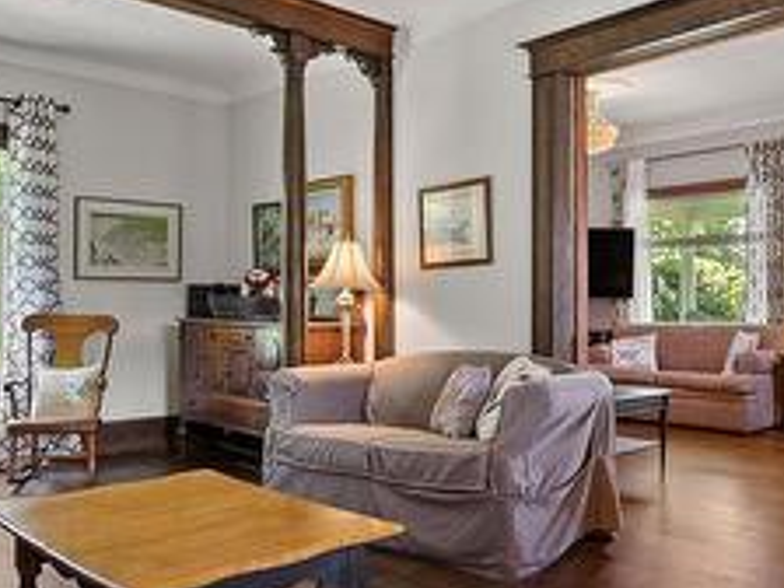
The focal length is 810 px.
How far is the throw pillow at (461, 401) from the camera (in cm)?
362.5
